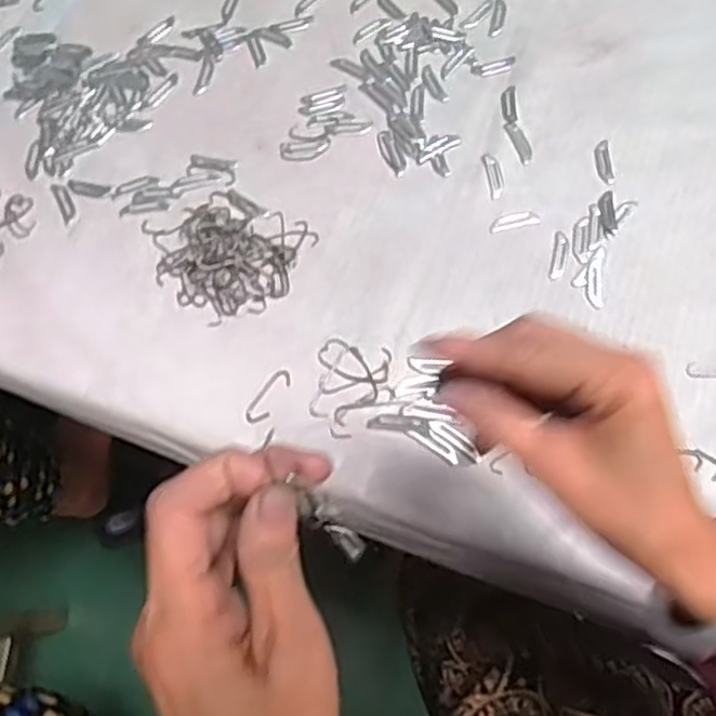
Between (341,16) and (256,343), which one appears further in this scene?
(341,16)

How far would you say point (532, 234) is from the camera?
1.720ft

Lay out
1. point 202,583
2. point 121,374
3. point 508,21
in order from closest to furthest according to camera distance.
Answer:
point 202,583
point 121,374
point 508,21

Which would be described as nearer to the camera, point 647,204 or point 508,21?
point 647,204

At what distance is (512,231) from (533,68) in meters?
0.145

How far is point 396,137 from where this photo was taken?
0.556 metres

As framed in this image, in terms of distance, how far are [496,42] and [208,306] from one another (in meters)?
0.306

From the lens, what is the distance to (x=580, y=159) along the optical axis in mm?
538

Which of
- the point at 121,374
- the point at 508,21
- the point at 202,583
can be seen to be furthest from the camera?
the point at 508,21

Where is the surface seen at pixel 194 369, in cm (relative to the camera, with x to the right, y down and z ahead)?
(-10.6, 0.6, 51.2)

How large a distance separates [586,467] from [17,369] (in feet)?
1.274

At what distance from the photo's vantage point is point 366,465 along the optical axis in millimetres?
482

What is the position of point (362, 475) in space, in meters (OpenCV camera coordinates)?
(0.004, 0.072, 0.482)

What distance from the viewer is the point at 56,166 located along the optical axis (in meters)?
0.570

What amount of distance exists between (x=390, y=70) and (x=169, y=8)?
0.194 metres

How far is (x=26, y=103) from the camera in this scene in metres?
0.590

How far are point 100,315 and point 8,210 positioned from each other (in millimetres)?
115

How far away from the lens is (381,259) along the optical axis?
0.529 meters

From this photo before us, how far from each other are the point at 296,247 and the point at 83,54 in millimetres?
248

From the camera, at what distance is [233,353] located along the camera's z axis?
516 mm

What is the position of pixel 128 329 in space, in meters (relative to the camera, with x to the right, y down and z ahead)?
(-0.153, -0.021, 0.524)

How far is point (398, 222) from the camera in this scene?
537 mm

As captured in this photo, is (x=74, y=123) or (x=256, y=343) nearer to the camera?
(x=256, y=343)
